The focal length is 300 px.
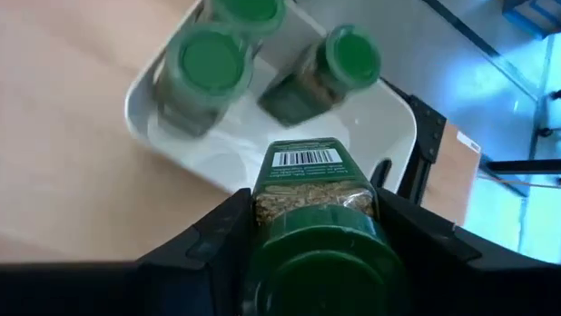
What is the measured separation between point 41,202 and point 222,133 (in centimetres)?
14.4

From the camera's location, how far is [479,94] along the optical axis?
188.9 centimetres

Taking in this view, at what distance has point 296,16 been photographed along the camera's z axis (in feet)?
0.762

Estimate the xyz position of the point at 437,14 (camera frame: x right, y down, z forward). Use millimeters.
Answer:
(955, -877, 1770)

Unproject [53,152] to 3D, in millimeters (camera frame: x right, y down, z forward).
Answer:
(-168, -4, 215)

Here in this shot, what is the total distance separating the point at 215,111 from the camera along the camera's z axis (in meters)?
0.165

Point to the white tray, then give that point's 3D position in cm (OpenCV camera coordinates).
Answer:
(391, 130), at (10.2, -2.5, 26.8)

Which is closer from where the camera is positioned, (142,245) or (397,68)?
(142,245)

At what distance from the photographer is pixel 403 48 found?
1.625 meters

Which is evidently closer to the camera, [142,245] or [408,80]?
[142,245]

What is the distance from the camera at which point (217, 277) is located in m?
0.068

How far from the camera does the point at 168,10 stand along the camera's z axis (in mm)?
256

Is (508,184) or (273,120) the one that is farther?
(508,184)

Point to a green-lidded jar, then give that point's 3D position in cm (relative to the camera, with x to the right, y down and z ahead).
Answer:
(310,267), at (0.7, 2.6, 7.1)

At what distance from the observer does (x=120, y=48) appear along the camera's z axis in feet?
0.783

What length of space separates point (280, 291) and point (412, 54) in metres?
1.860

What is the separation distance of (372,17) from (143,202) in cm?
163.3

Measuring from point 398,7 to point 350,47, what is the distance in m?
1.746

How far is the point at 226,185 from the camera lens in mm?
257
